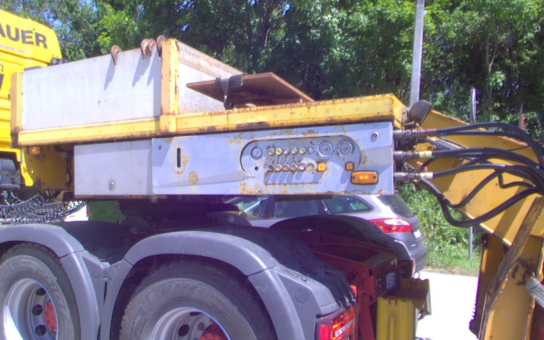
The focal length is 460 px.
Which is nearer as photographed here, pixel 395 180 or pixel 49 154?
pixel 395 180

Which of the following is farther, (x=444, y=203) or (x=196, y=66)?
(x=196, y=66)

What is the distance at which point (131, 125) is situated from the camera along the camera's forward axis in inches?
96.0

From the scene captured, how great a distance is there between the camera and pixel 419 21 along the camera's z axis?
2.40 m

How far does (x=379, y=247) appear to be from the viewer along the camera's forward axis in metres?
3.80

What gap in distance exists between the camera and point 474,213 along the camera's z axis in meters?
2.22

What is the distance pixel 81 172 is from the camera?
3.32 metres

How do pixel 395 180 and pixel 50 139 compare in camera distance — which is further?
pixel 50 139

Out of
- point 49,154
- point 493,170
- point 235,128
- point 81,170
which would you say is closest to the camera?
point 493,170

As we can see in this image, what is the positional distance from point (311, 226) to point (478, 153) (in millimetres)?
1841

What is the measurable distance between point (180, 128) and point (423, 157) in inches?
51.7

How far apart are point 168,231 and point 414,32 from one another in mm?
2142

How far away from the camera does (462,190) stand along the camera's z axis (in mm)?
2371

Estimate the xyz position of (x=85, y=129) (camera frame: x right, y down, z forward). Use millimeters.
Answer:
(-1148, -241, 2699)

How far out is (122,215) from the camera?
10.5ft

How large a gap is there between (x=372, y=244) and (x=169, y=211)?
5.49ft

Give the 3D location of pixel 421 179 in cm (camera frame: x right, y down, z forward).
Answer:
(64, 4, 209)

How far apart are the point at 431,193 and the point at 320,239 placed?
1509 millimetres

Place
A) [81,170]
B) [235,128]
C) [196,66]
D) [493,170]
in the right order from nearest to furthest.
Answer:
[493,170] < [235,128] < [196,66] < [81,170]

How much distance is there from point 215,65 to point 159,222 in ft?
4.58

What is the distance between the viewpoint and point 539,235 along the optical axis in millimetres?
1866

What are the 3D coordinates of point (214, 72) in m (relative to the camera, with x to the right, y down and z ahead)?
(-0.32, -0.52, 2.55)

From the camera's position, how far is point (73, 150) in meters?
2.98
